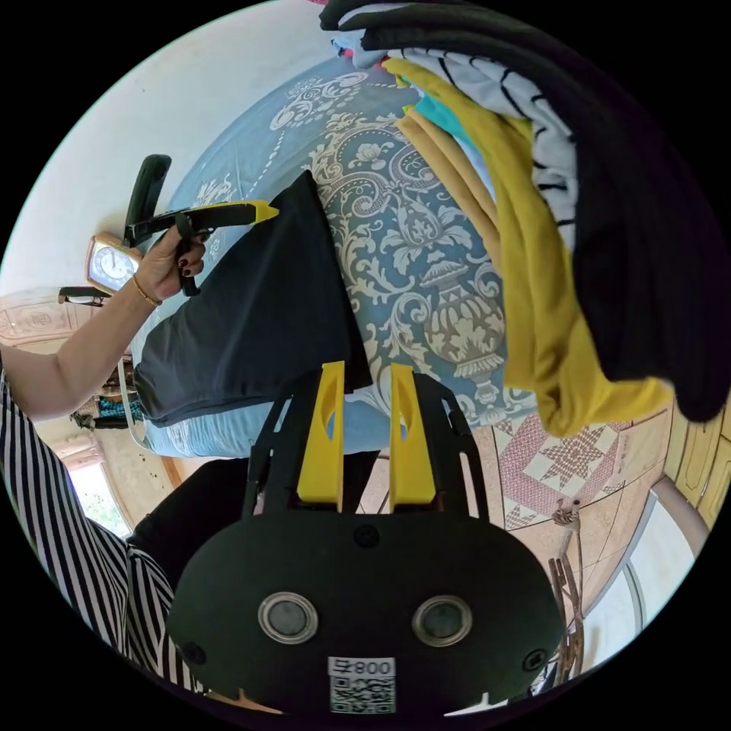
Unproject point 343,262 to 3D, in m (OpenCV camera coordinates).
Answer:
(-0.020, -0.118, 0.209)

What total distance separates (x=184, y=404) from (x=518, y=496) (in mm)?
1137

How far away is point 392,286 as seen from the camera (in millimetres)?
191

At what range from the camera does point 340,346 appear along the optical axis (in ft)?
0.70

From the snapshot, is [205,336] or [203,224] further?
[205,336]

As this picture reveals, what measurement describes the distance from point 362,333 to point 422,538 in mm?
184

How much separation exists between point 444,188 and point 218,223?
0.875ft

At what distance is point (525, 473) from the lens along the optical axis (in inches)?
24.12

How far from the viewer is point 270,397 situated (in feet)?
0.85

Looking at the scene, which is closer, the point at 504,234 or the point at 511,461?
the point at 504,234

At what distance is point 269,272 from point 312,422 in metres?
0.24

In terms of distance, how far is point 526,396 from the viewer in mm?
158

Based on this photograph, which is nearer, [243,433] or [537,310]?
[537,310]

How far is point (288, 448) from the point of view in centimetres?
7.3

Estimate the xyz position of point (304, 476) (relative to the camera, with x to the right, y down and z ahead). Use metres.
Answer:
(-0.019, 0.034, 0.065)

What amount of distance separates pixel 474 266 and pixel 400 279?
69 millimetres

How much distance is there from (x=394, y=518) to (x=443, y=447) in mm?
35

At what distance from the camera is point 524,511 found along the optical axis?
62.4cm

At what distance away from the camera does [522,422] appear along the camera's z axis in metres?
0.61

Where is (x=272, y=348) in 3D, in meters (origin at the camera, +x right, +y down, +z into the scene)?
(-0.110, -0.032, 0.248)

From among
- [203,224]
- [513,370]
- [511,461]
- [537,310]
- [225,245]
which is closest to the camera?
[537,310]

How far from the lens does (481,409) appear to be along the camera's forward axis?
17.4cm

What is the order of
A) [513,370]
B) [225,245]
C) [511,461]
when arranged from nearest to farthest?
[513,370] < [225,245] < [511,461]
